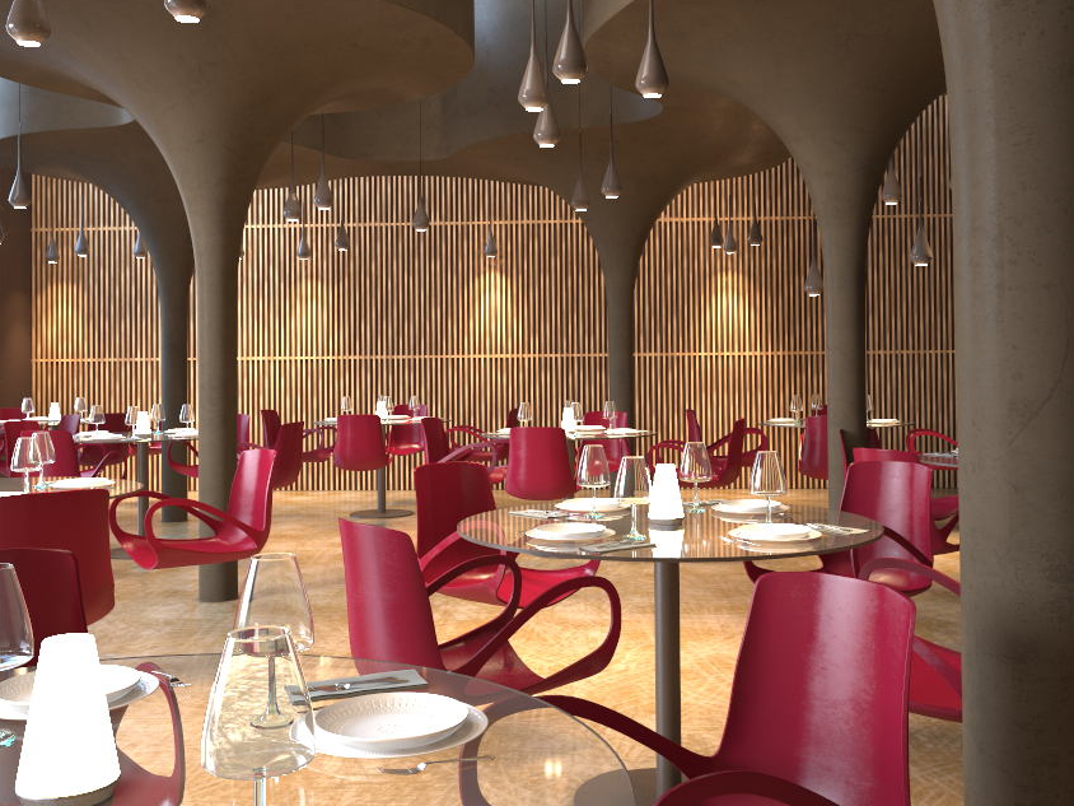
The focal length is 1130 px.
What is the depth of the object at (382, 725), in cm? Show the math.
Edge pixels: (315, 727), (468, 715)
Physical span ≈ 26.4 cm
Span in the image = √((468 − 315)² + (727 − 715)²) = 153 px
Depth = focal length × physical span / span in the image = 1130 × 26.4 / 153 = 195.0 cm
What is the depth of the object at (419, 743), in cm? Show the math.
Edge pixels: (315, 733), (486, 716)
Physical span ≈ 29.5 cm
Span in the image = √((486 − 315)² + (733 − 716)²) = 172 px
Depth = focal length × physical span / span in the image = 1130 × 29.5 / 172 = 193.8 cm
